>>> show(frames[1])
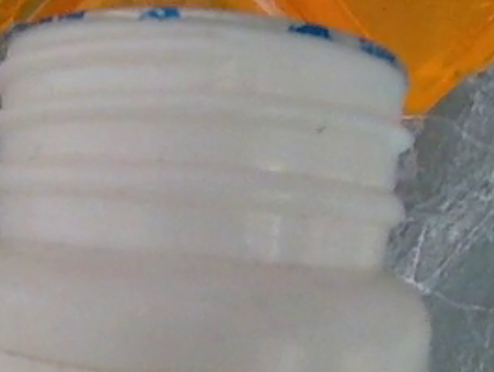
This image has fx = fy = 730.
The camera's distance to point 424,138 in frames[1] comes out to 11.8 cm.
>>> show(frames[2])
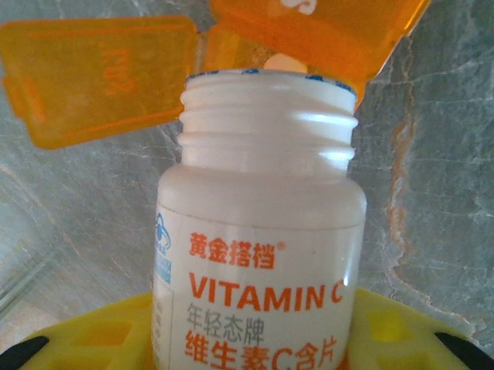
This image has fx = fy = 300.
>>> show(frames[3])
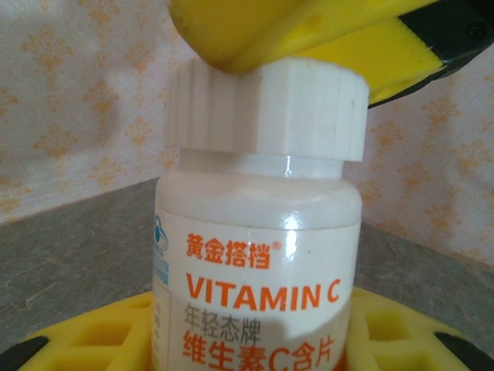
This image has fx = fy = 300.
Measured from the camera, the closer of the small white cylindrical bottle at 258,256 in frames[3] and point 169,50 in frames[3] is the small white cylindrical bottle at 258,256 in frames[3].
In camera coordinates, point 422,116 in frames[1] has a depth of 11.7 cm.
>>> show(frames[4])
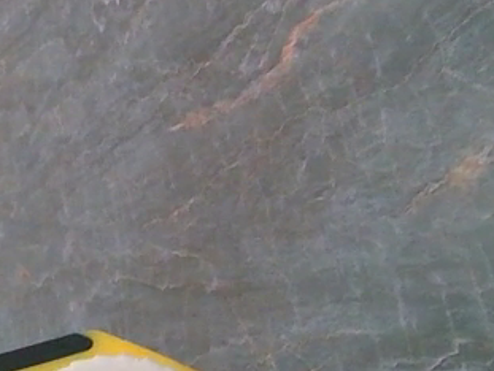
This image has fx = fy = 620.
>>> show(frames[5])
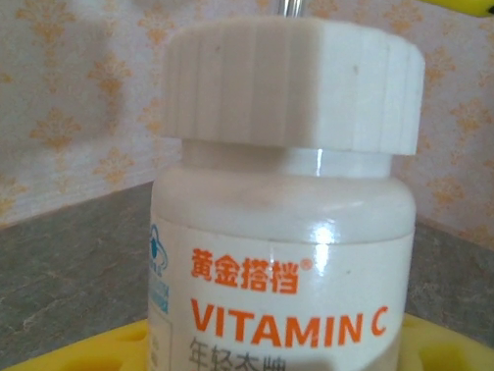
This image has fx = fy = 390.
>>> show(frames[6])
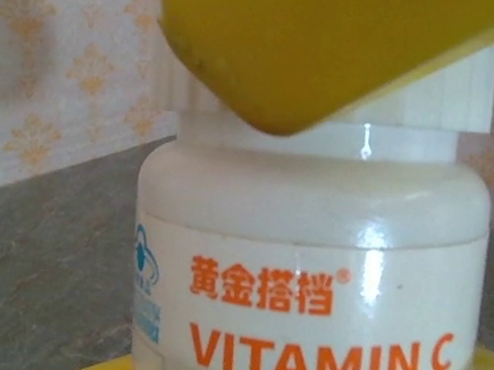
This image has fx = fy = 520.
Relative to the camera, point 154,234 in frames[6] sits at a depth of 5.8 cm.
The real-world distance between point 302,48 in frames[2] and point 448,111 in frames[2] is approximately 4.7 cm.
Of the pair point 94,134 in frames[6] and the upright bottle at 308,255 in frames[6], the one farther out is point 94,134 in frames[6].
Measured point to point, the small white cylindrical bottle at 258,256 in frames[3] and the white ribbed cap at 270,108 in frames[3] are 2.3 cm apart.
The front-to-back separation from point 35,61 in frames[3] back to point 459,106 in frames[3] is 12.8 cm.
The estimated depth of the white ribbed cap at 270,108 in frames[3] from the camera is 4.7 cm.
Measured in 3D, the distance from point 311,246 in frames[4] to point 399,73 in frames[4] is 9.4 cm.
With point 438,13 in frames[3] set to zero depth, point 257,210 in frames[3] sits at -4.3 cm.
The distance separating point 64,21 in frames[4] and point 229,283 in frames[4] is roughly 26.2 cm.
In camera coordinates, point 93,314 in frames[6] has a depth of 36.7 cm.
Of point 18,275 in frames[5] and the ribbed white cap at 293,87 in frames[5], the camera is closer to the ribbed white cap at 293,87 in frames[5].
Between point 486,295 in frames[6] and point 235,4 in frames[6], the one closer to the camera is point 235,4 in frames[6].
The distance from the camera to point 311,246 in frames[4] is 32.4 cm.
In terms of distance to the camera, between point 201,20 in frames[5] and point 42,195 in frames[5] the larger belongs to point 201,20 in frames[5].
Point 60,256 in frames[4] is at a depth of 47.6 cm.
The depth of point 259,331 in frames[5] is 4.8 cm.
